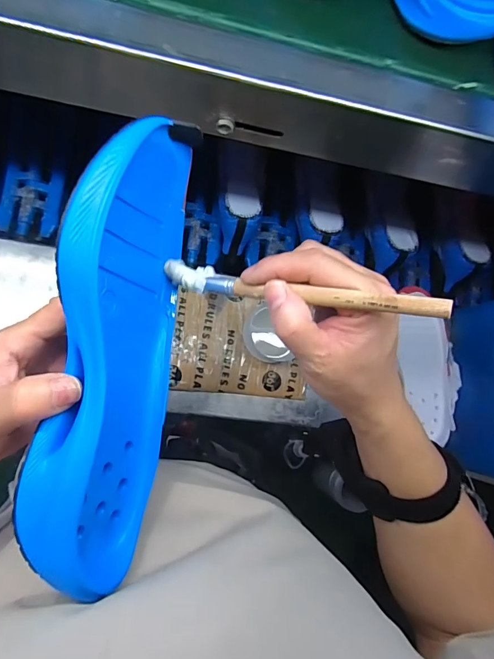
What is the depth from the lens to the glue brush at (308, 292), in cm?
24.4
